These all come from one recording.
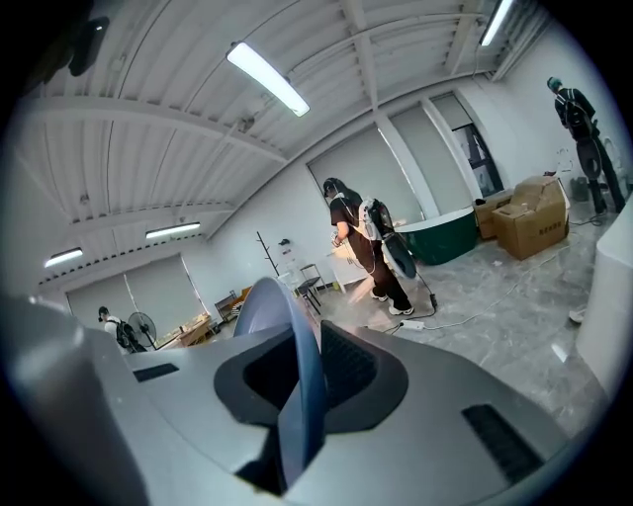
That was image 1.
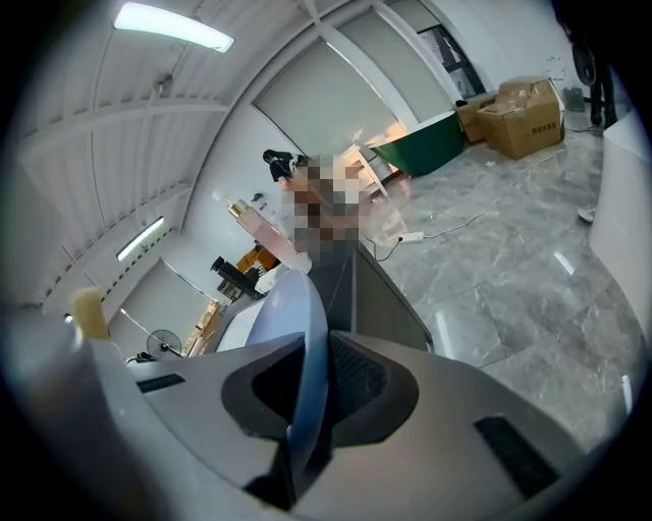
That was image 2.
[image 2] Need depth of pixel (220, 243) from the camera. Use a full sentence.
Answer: The estimated depth of pixel (220, 243) from the camera is 372 centimeters.
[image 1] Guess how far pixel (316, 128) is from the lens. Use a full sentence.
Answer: Judging by eye, pixel (316, 128) is 231 centimeters from the camera.
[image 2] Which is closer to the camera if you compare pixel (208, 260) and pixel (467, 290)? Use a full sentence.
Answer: Of the two, pixel (208, 260) and pixel (467, 290), the one nearest the camera is pixel (467, 290).
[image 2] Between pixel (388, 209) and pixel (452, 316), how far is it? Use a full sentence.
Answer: The distance separating pixel (452, 316) and pixel (388, 209) is roughly 146 centimeters.
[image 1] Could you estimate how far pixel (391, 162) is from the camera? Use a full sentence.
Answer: Relative to the camera, pixel (391, 162) sits at a depth of 232 centimeters.
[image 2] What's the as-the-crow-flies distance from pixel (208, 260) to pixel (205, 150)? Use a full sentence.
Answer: The distance separating pixel (208, 260) and pixel (205, 150) is roughly 306 centimeters.
